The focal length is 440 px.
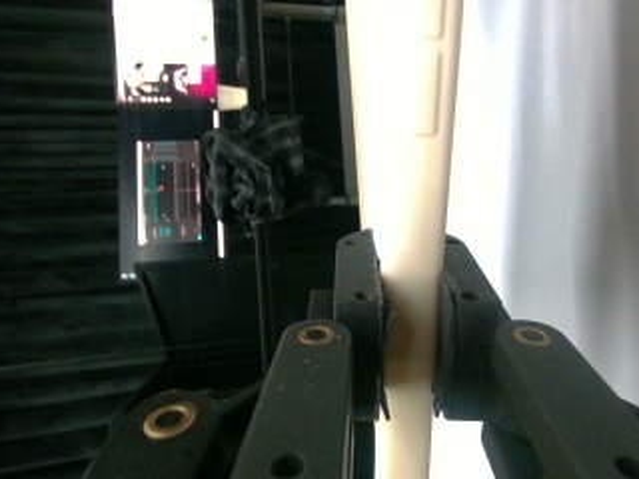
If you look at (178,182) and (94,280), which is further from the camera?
(94,280)

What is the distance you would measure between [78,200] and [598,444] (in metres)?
1.890

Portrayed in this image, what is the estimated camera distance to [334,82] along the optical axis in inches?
64.45

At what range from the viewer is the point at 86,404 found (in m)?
1.640

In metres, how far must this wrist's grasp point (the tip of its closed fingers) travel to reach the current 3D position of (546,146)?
0.100

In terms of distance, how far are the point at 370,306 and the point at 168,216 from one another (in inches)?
56.71

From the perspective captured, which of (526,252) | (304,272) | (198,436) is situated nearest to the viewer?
(198,436)

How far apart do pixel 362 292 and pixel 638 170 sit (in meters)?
0.107

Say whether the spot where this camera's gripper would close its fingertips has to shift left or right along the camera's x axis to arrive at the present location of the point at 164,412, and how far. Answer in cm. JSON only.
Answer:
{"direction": "left", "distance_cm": 4.1}

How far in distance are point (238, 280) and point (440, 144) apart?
1273 millimetres

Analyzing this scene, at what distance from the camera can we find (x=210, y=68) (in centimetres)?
146.0

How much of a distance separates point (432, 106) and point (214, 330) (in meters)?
1.345

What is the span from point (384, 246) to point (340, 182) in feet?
4.889

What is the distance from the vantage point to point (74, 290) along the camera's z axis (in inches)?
65.61

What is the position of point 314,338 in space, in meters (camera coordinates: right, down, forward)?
(-0.001, 0.017, 0.075)

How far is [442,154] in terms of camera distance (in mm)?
74

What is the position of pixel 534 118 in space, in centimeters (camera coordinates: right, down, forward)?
(9.0, -5.0, 17.3)

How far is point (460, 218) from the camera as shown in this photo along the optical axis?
240mm

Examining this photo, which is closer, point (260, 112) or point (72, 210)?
point (260, 112)

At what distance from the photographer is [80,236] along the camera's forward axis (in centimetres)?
168.2

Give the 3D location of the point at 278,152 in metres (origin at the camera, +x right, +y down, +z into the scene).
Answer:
(-0.091, -0.199, 1.007)

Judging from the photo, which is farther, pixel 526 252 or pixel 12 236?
pixel 12 236

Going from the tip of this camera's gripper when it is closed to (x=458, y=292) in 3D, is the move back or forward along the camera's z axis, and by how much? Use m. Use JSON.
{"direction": "back", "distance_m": 0.033}

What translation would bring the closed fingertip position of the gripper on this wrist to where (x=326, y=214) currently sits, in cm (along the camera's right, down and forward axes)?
(0.7, -9.2, 136.6)

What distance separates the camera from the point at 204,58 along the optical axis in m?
1.461

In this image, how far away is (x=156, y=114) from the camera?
1448 millimetres

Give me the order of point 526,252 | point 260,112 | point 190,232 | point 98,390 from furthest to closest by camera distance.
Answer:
point 98,390
point 190,232
point 260,112
point 526,252
